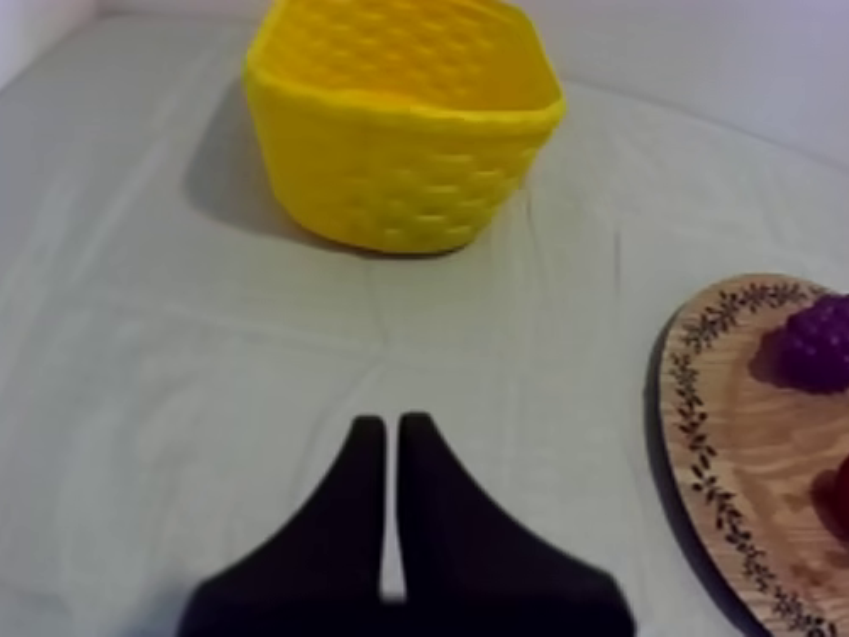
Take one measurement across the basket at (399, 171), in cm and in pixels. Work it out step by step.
Actual size: about 17.5 cm
Edges: (255, 127), (556, 127)
Size in the image = 556 - 255 = 301 px
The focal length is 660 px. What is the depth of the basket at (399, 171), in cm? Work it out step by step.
Depth = focal length * actual size / size in the image = 660 * 17.5 / 301 = 38.4 cm
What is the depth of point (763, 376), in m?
0.39
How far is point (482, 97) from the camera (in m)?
0.51
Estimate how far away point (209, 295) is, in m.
0.39
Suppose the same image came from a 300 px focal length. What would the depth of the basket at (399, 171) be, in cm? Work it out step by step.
Depth = focal length * actual size / size in the image = 300 * 17.5 / 301 = 17.4 cm
